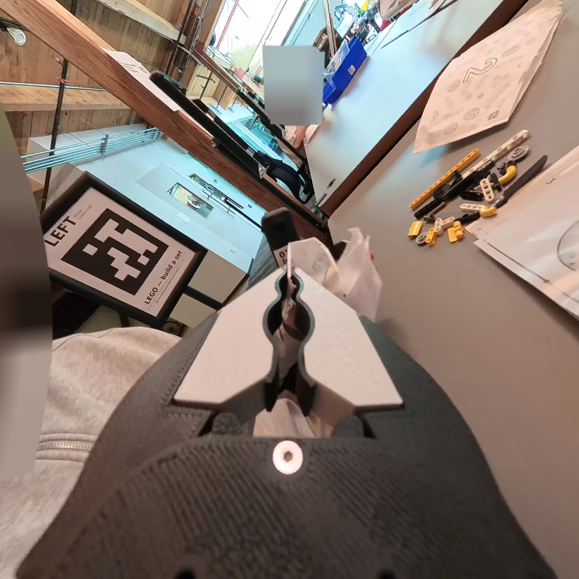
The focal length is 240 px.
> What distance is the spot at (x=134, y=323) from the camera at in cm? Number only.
277.7
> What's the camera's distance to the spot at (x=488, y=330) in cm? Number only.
21.4
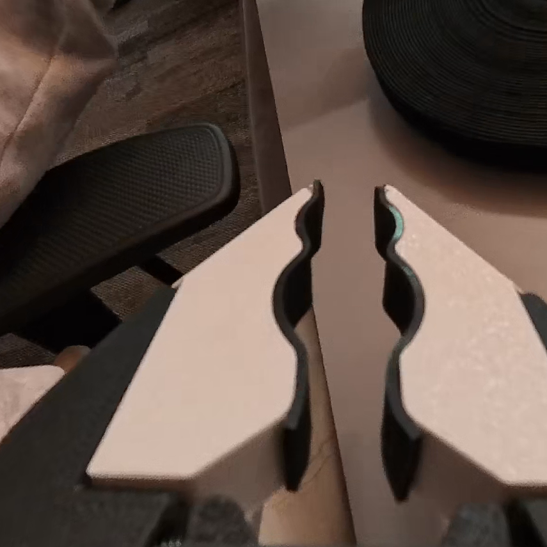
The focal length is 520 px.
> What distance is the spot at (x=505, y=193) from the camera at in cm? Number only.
20.1
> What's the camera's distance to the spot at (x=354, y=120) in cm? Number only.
25.6
